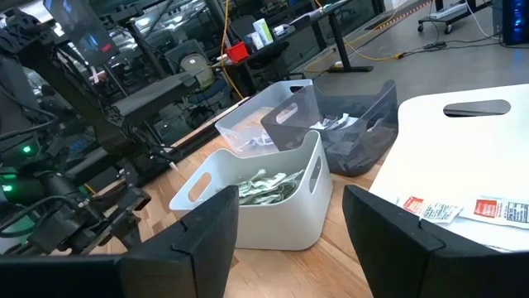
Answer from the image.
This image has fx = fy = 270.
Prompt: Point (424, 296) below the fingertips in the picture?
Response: yes

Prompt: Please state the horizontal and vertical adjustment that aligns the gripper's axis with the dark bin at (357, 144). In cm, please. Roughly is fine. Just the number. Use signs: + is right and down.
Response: 11, 7

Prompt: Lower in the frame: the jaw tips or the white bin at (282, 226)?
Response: the white bin at (282, 226)

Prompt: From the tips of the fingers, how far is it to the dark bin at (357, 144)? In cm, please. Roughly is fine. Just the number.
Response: 29

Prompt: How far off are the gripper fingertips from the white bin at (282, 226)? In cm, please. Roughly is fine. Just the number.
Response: 19

